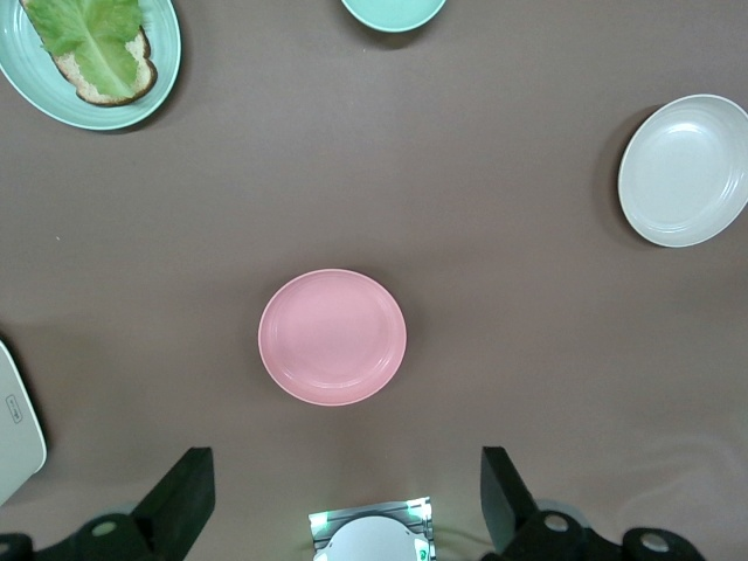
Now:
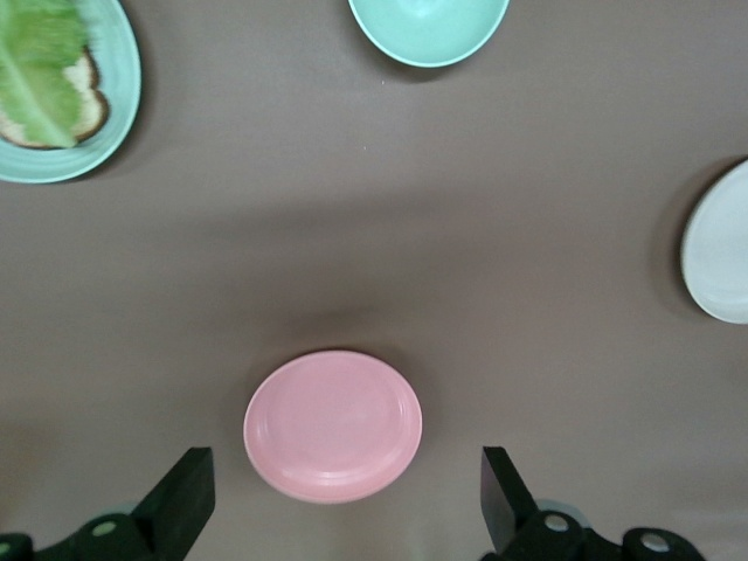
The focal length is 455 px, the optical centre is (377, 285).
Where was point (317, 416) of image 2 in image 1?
[318, 330]
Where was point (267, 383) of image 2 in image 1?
[277, 296]
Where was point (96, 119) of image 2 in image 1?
[147, 81]
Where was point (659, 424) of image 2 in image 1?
[615, 344]
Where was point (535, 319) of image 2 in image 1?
[498, 246]
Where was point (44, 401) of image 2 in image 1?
[101, 314]
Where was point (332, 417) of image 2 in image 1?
[331, 331]
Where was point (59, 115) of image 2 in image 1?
[122, 75]
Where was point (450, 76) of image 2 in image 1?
[416, 43]
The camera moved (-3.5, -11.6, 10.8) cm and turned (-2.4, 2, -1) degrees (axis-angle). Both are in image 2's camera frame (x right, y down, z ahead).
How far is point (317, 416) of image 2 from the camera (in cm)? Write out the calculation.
Match in image 1: (318, 330)
Lens distortion: small
With the camera's turn undone = (318, 330) rotated by (2.4, -2, 1) degrees = (301, 310)
Shift in y = 310 - 416 = -106 px
Pixels from centre = 310 - 285 = 25 px
Depth = (focal length * move down - pixels from centre * move ahead) / shift = (455 * (-11.6) - 25 * 10.8) / (-106) = (-5278 - 270) / (-106) = -5548 / (-106) = 52.3 cm
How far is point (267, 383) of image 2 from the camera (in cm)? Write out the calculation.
Match in image 1: (277, 296)
Lens distortion: small
With the camera's turn undone = (277, 296) rotated by (2.4, -2, 1) degrees = (260, 275)
Shift in y = 275 - 383 = -108 px
Pixels from centre = 275 - 285 = -10 px
Depth = (focal length * move down - pixels from centre * move ahead) / shift = (455 * (-11.6) - (-10) * 10.8) / (-108) = (-5278 - (-108)) / (-108) = -5170 / (-108) = 47.9 cm
